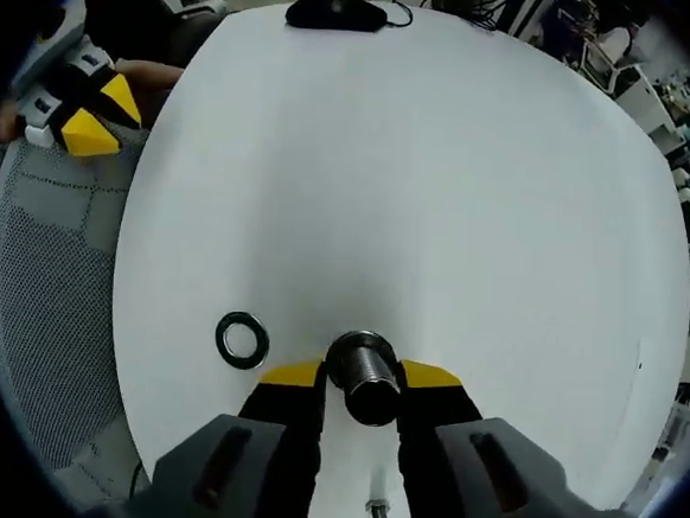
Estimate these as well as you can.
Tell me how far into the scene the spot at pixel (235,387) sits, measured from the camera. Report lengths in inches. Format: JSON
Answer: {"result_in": 5.1}
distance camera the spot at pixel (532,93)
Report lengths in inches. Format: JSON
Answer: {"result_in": 6.7}
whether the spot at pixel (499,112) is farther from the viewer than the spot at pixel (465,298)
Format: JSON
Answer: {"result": true}
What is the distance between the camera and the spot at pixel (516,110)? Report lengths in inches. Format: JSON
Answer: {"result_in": 6.4}
